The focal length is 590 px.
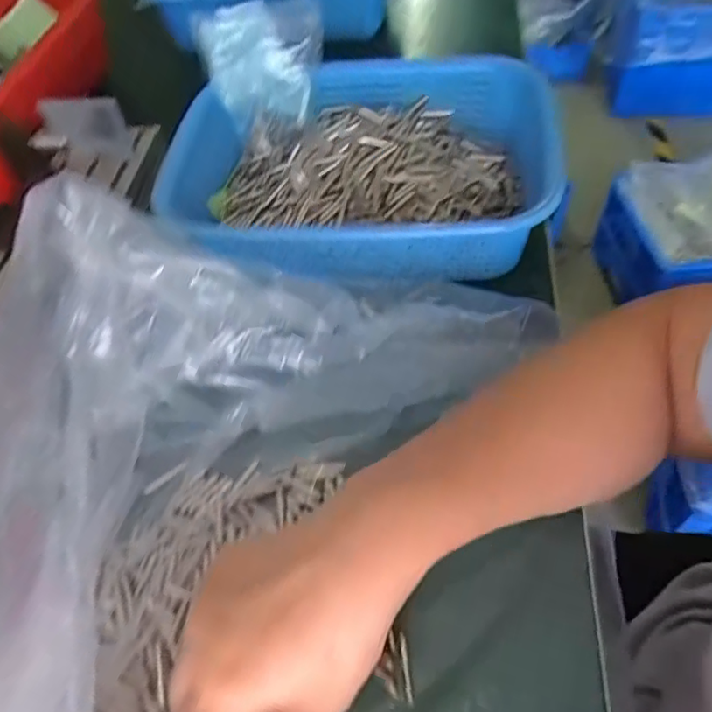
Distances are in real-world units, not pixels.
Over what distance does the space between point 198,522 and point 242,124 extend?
334 mm

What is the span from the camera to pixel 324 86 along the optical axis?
0.506m

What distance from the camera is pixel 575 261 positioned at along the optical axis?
140.8 centimetres

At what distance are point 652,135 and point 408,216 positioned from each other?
1.687 meters

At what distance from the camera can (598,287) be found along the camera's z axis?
4.772 ft

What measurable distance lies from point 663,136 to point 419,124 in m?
1.640

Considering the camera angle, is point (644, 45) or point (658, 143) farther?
point (658, 143)

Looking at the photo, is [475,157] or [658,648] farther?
[475,157]

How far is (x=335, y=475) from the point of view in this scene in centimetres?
35.3

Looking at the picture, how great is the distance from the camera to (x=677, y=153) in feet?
6.102

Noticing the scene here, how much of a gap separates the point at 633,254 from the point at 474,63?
92.7cm

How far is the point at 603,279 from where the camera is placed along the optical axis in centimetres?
139.5

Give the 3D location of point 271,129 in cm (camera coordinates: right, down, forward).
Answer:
(-7.4, -19.8, 51.4)

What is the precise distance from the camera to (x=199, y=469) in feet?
1.189

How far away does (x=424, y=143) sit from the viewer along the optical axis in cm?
46.0

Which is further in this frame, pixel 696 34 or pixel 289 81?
pixel 696 34

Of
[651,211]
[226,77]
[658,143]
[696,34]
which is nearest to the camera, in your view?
[226,77]

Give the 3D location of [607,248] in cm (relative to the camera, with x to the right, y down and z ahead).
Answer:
(54.0, -23.0, 126.2)

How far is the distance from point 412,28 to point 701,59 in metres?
1.005

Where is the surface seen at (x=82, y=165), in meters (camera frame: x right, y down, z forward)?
(-0.233, -0.162, 0.500)

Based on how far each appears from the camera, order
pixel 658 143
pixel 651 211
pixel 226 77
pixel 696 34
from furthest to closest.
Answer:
pixel 658 143 → pixel 696 34 → pixel 651 211 → pixel 226 77

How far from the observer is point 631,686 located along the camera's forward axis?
37.8 cm

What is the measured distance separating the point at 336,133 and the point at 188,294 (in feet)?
0.817
